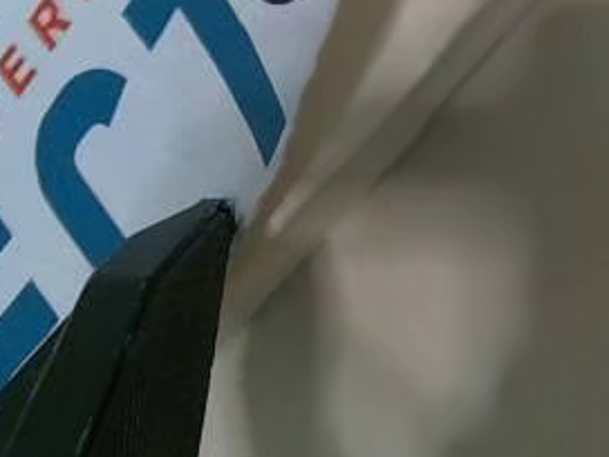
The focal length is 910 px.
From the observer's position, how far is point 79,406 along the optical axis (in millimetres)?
75

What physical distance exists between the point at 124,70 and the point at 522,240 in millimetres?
54

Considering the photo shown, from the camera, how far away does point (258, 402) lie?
125 mm

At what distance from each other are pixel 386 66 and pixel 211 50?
21 millimetres

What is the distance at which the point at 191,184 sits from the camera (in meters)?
0.113

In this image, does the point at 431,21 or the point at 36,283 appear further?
the point at 36,283

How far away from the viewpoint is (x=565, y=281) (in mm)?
108

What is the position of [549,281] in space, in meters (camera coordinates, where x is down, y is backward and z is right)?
(0.007, -0.109, 0.030)

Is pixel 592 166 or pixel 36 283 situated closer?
pixel 592 166

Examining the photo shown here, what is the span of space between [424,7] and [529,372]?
0.047 m

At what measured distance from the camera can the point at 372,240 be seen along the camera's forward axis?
116mm

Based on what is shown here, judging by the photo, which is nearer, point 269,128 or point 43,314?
point 269,128

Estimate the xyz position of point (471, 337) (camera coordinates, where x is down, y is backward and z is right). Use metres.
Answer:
(0.014, -0.113, 0.021)

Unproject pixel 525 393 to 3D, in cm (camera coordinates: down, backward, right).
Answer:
(2.1, -11.2, 2.8)

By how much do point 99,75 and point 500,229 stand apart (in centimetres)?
5.4

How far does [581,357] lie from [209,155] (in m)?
0.051

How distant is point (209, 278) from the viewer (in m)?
0.099

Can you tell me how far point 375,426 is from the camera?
12.0 cm

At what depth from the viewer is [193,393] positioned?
3.78 inches

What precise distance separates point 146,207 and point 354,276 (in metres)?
0.028

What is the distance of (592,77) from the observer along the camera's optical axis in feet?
0.339
